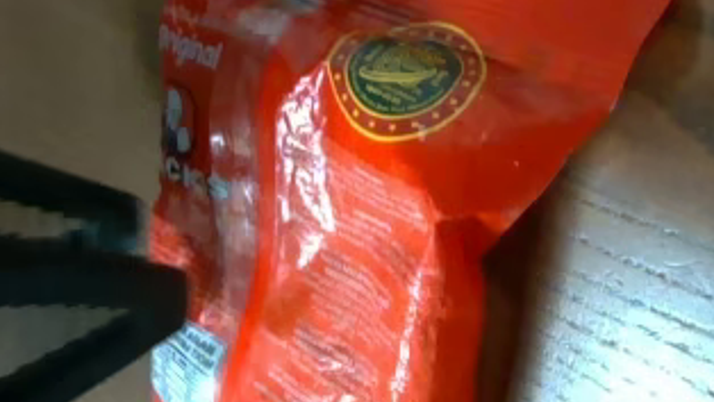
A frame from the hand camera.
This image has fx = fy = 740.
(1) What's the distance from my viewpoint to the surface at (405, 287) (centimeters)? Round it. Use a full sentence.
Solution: The camera sees the surface at (405, 287) at a depth of 13 centimeters.
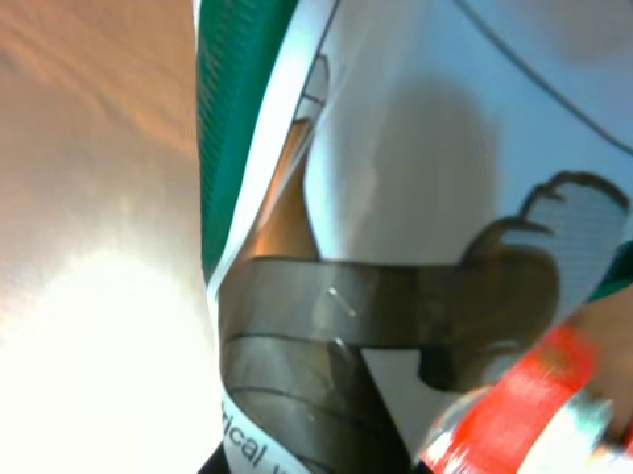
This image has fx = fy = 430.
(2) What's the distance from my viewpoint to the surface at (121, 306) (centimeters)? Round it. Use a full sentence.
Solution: The camera sees the surface at (121, 306) at a depth of 32 centimeters.
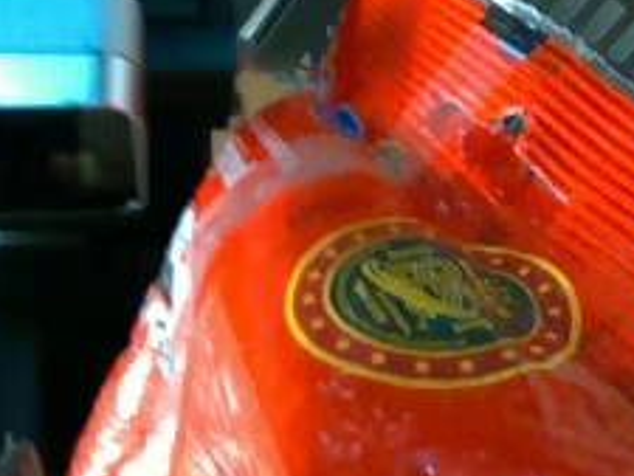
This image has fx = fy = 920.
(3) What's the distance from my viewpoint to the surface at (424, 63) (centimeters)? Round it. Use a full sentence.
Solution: The camera sees the surface at (424, 63) at a depth of 11 centimeters.
